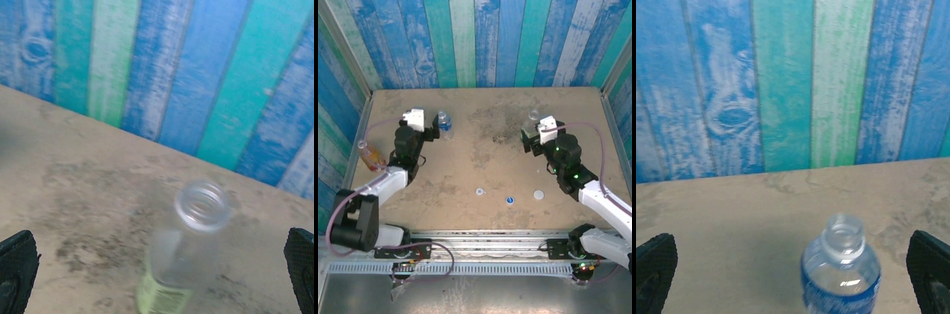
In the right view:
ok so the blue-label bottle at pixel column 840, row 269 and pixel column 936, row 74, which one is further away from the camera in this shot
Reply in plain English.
Ranking the blue-label bottle at pixel column 840, row 269 and pixel column 936, row 74 by depth, the farther comes out as pixel column 936, row 74.
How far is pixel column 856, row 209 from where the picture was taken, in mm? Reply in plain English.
The distance between the lens and pixel column 856, row 209 is 412mm.
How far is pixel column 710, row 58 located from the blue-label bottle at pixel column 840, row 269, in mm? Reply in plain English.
As the crow flies, pixel column 710, row 58 to the blue-label bottle at pixel column 840, row 269 is 360mm.
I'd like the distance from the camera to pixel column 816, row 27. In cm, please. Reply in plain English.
The distance between the lens and pixel column 816, row 27 is 40cm.
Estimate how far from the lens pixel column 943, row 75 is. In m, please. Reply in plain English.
Measured from the camera, pixel column 943, row 75 is 0.47m away.
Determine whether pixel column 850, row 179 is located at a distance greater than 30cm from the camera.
yes
